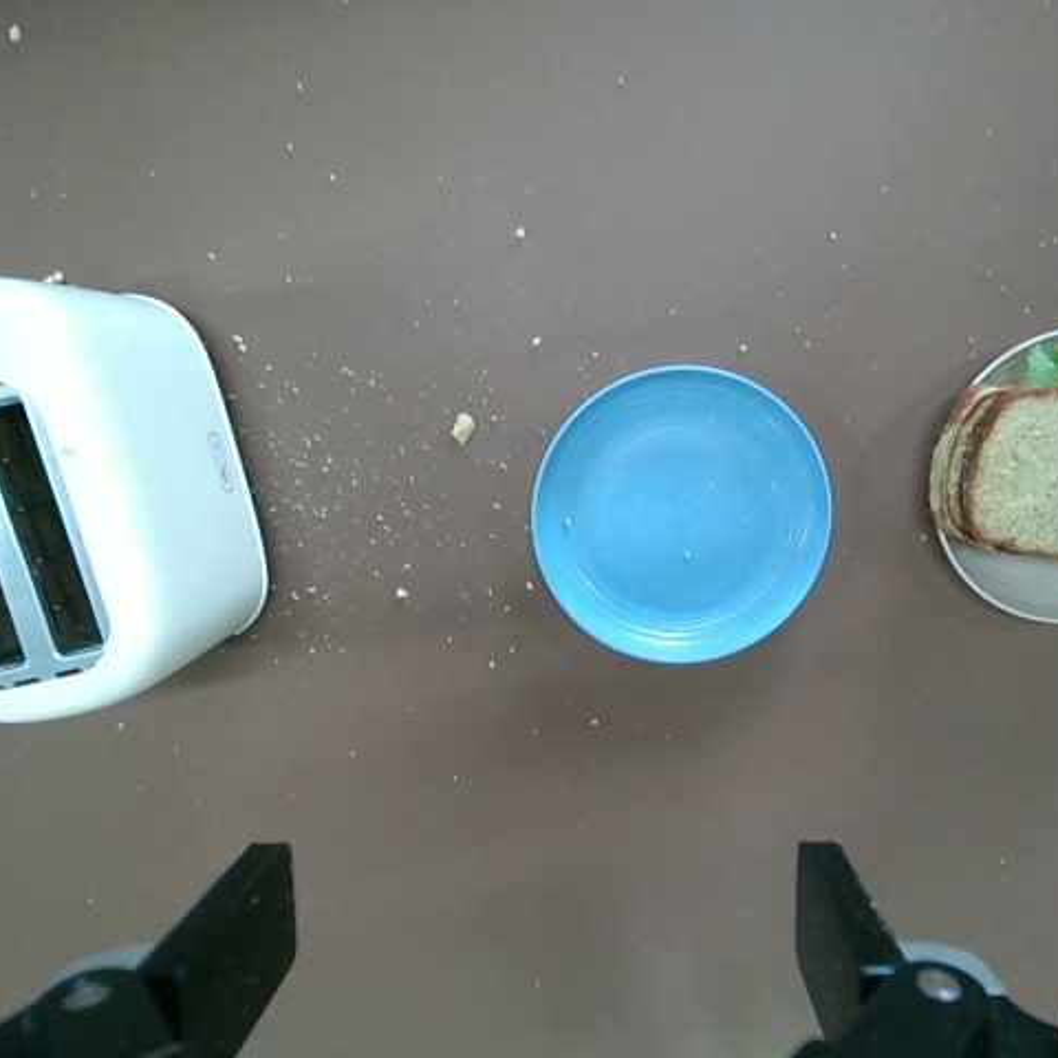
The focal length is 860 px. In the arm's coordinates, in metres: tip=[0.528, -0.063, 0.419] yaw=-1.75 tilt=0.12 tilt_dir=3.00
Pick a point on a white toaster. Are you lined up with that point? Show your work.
White toaster: pixel (78, 545)
Going straight down, the gripper lands at: (584, 505)
Offset right in the picture ≈ -0.246 m
Offset up in the picture ≈ 0.010 m (as if seen from straight overhead; perspective puts the point's pixel below the landing spot)
Picture right, in the arm's axes = (cos(yaw), sin(yaw)) = (cos(-1.75), sin(-1.75)) = (-0.178, -0.984)
Picture up, in the arm's axes = (-sin(yaw), cos(yaw)) = (0.984, -0.178)
Move = offset right × picture right + offset up × picture up = -0.246 × (-0.178, -0.984) + 0.010 × (0.984, -0.178) = (0.054, 0.240) m
New position = tip + move = (0.528, -0.063) + (0.054, 0.240) = (0.582, 0.177) m
Distance to move = √(0.054² + 0.240²) = 0.246 m
Lined up (within 0.02 m)? 0.246 ≥ 0.02, so no
